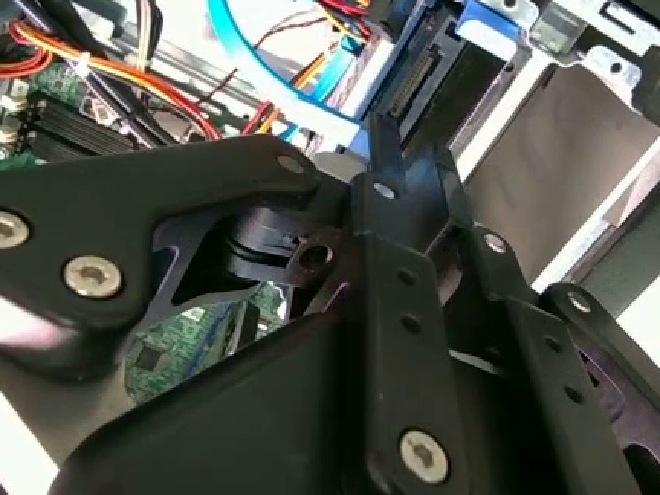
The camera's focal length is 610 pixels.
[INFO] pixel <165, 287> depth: 10 cm
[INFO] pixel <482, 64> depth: 17 cm
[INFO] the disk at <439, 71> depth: 17 cm
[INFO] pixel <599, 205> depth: 18 cm
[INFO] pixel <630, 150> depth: 18 cm
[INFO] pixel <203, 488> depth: 6 cm
